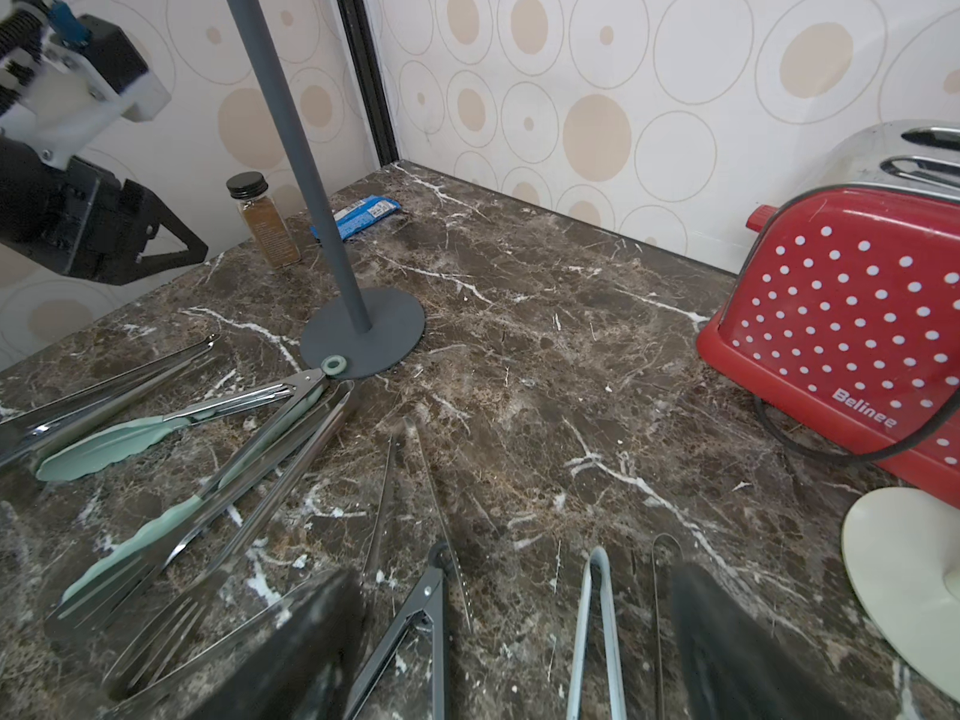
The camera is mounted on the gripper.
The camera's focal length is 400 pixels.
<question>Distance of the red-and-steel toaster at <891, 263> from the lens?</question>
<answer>26.2 cm.</answer>
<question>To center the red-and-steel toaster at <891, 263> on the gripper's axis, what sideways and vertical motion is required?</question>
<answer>Right: 24.3 cm, up: 2.2 cm.</answer>
